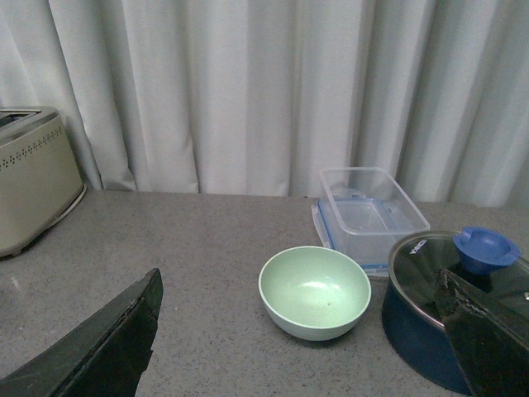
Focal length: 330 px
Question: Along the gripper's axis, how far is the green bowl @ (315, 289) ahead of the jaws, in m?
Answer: 0.249 m

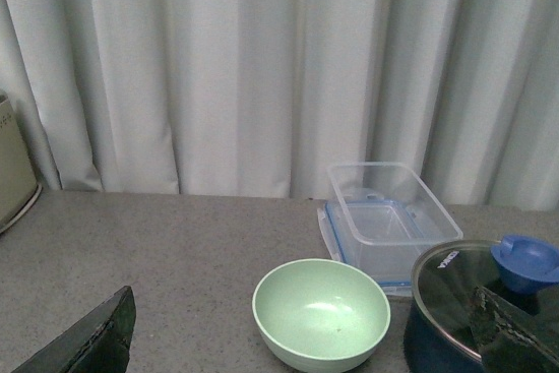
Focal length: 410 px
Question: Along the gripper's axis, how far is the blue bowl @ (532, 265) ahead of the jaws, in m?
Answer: 0.182 m

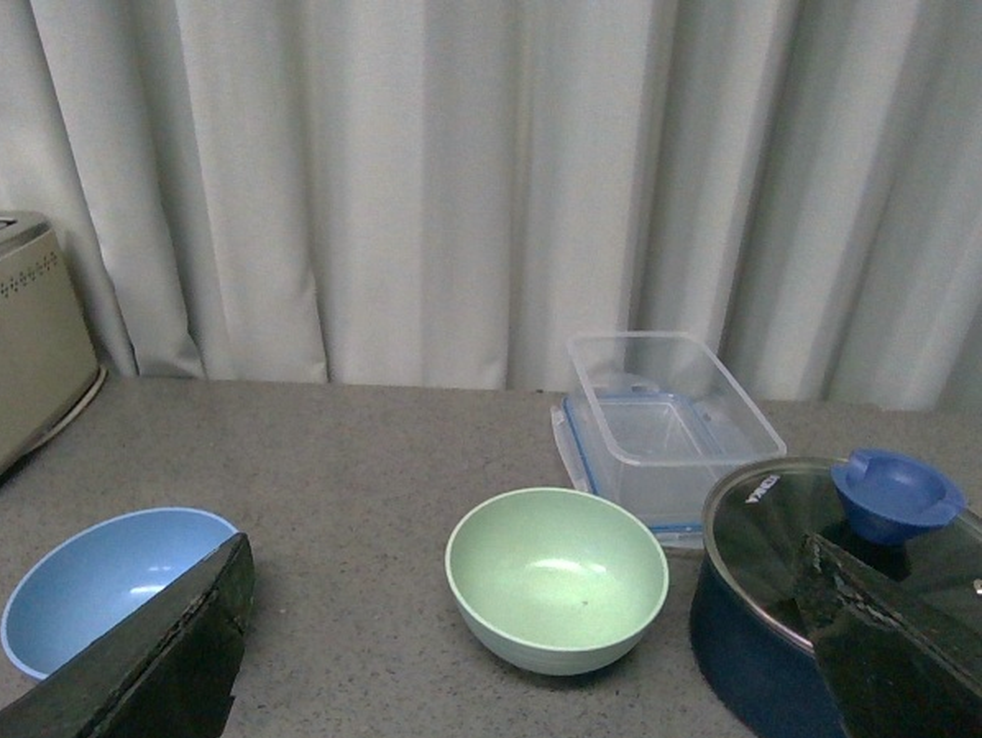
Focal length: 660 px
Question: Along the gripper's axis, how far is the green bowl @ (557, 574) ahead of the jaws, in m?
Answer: 0.251 m

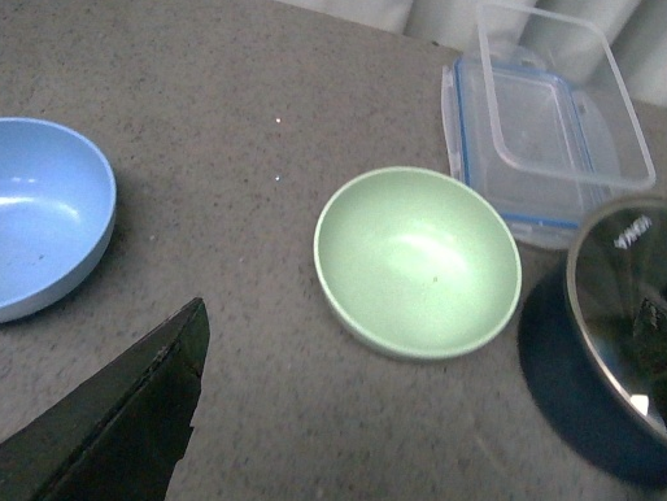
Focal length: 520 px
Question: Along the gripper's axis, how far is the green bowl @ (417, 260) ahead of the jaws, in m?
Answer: 0.224 m

